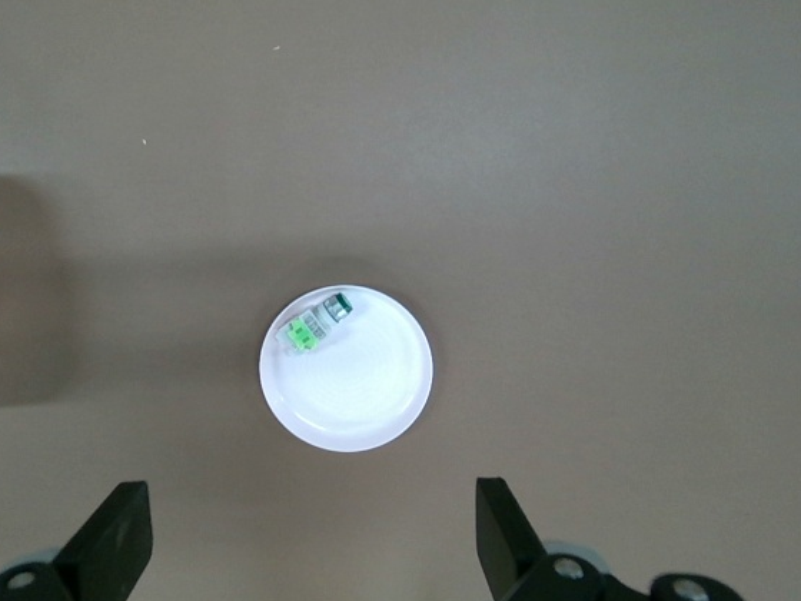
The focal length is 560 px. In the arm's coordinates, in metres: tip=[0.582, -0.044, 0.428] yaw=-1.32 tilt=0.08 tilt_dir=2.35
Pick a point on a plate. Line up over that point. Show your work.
Plate: pixel (351, 394)
Spot straight below the gripper: (363, 281)
Gap right in the picture: about -0.015 m
Gap up in the picture: about -0.125 m
Picture right, in the arm's axes = (cos(yaw), sin(yaw)) = (cos(-1.32), sin(-1.32)) = (0.248, -0.969)
Picture up, in the arm's axes = (-sin(yaw), cos(yaw)) = (0.969, 0.248)
Move = gap right * picture right + gap up * picture up = -0.015 * (0.248, -0.969) + (-0.125) * (0.969, 0.248) = (-0.125, -0.016) m
Target = tip + move = (0.582, -0.044) + (-0.125, -0.016) = (0.457, -0.060) m
Distance to move = sqrt((-0.125)^2 + (-0.016)^2) = 0.126 m
Lined up before the move (within 0.02 m)? 0.126 >= 0.02, so no
